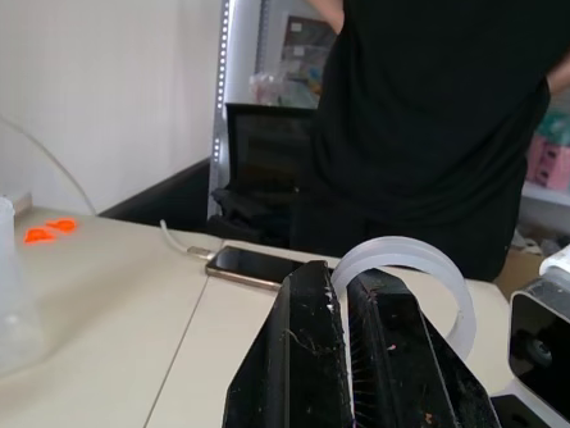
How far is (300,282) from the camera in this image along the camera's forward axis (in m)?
0.084

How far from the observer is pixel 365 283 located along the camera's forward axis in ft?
0.280

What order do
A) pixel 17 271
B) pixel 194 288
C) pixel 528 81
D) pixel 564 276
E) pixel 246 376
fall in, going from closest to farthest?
pixel 246 376
pixel 564 276
pixel 17 271
pixel 194 288
pixel 528 81

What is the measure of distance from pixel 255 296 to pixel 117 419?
0.772 ft

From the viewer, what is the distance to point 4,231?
38.6 cm

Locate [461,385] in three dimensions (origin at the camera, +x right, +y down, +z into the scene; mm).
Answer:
(24, 24, 68)

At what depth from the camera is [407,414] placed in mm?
60

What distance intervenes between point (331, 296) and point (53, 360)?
408 millimetres

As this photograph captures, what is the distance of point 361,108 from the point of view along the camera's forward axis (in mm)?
813

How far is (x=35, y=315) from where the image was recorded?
428 mm

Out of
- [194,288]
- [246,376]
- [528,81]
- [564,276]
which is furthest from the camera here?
[528,81]

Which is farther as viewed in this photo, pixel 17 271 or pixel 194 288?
pixel 194 288

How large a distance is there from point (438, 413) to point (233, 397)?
0.087 feet

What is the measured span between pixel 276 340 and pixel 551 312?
104 millimetres

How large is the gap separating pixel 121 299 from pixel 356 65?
0.525 m

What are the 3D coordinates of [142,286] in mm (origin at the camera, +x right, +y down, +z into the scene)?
(-157, 80, 555)

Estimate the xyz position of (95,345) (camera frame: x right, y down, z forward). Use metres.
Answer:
(-0.169, 0.117, 0.444)

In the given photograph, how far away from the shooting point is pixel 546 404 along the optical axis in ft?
0.516

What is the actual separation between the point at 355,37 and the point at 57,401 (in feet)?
2.237

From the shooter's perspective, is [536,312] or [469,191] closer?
[536,312]

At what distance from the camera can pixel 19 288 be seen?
1.334 ft

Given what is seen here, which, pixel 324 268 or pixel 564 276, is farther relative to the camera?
pixel 564 276

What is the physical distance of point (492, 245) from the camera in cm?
84.0
